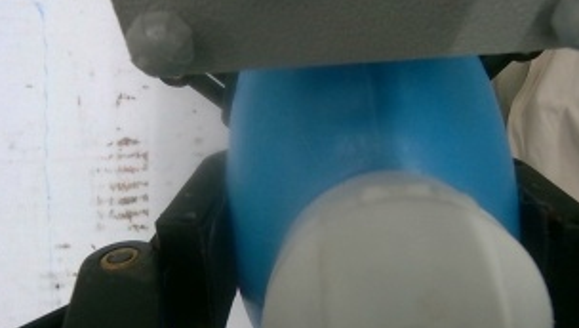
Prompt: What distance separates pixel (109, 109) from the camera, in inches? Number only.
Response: 12.7

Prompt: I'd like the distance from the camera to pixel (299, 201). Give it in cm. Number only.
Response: 7.5

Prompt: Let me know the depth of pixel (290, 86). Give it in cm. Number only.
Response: 7.7

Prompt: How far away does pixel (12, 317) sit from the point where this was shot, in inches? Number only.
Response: 13.3

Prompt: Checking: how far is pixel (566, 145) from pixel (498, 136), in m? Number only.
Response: 0.368

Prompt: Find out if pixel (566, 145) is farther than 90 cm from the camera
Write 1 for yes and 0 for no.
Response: 0

